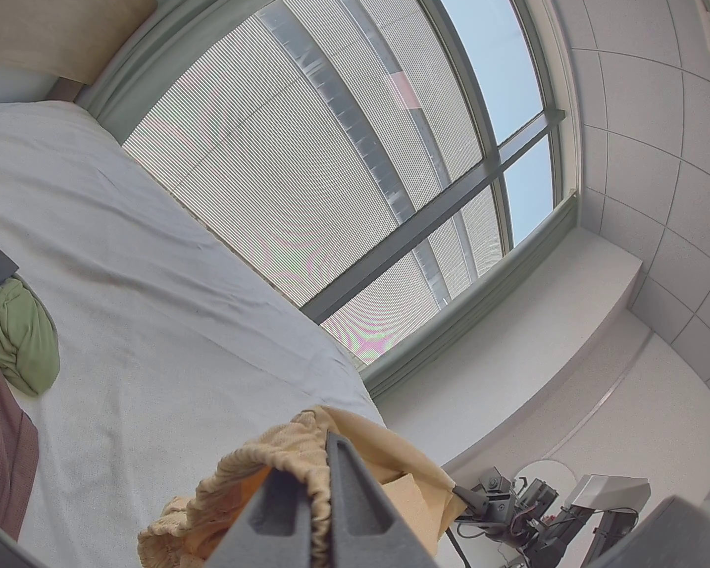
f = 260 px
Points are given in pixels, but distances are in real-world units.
Measured point to point, the point at (249, 152) and the point at (321, 94) are 0.44 meters apart.
From where the picture was taken, the point at (321, 94) is about 1.06 meters away.
Taking depth into account, the point at (492, 387) and the point at (523, 299) are 0.86 meters apart.
Between the point at (302, 144) and the point at (523, 299), the lens is nearest to the point at (302, 144).
The point at (492, 387) is at a depth of 1.85 meters.
The nearer to the camera, of the point at (330, 246) and the point at (462, 368), is the point at (330, 246).
The distance between the lens and the point at (249, 152) is 1.04 meters.
